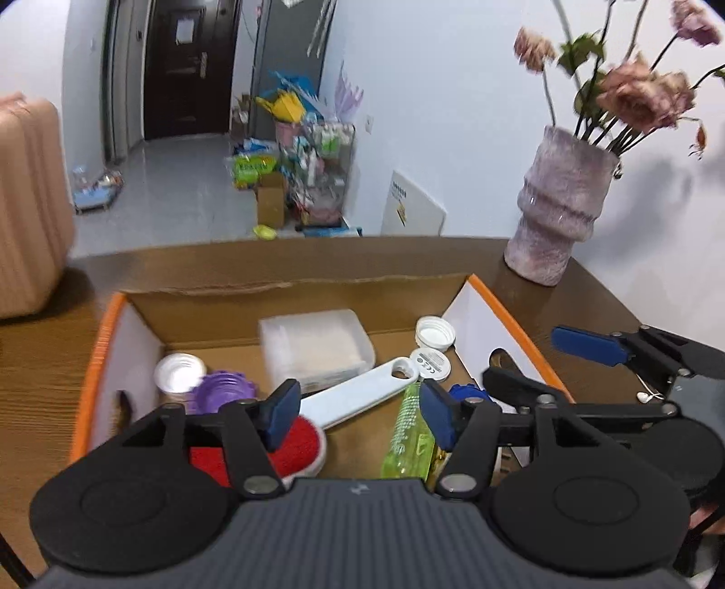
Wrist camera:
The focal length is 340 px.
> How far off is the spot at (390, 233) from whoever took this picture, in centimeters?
140.9 centimeters or so.
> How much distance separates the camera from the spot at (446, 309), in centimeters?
About 34.6 centimeters from the camera.
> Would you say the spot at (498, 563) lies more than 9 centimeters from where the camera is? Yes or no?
no
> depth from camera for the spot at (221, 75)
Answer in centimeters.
Approximately 322.9 centimeters.
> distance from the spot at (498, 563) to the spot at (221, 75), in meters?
Just about 4.626 meters.
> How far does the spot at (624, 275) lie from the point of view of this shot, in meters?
Close to 0.500 meters.
